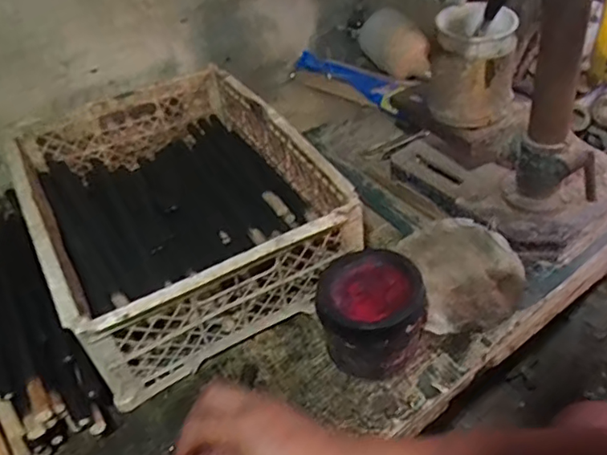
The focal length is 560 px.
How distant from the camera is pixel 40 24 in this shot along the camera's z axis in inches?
32.07

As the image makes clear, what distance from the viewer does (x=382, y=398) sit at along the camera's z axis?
1.873 feet

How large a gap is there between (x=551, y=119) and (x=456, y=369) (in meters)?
0.304

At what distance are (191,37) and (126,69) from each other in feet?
0.389

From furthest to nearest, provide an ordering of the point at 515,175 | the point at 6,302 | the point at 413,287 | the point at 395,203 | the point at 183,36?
1. the point at 183,36
2. the point at 395,203
3. the point at 515,175
4. the point at 6,302
5. the point at 413,287

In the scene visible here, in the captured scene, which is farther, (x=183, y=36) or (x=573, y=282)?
(x=183, y=36)

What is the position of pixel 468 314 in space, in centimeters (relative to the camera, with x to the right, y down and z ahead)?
(18.4, 9.7, 60.9)

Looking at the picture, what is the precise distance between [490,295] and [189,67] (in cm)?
63.7

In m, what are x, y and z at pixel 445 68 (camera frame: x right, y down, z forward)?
(0.168, -0.188, 0.650)

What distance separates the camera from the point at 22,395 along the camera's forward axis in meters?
0.554

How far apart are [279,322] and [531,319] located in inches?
11.57

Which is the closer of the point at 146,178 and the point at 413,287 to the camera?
the point at 413,287

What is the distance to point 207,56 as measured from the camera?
3.226 feet

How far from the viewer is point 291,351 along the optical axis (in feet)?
2.058

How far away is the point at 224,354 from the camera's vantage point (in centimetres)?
63.6

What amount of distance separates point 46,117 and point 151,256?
1.142 feet

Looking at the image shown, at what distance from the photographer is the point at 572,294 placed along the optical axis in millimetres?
648

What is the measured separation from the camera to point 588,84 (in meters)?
0.856

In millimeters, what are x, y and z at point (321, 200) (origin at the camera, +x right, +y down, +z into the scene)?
(22, -33, 680)

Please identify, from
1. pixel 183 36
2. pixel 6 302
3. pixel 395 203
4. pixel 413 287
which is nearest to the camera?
pixel 413 287

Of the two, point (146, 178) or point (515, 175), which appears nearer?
point (515, 175)

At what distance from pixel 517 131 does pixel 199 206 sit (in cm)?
41.4

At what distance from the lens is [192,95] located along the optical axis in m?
0.897
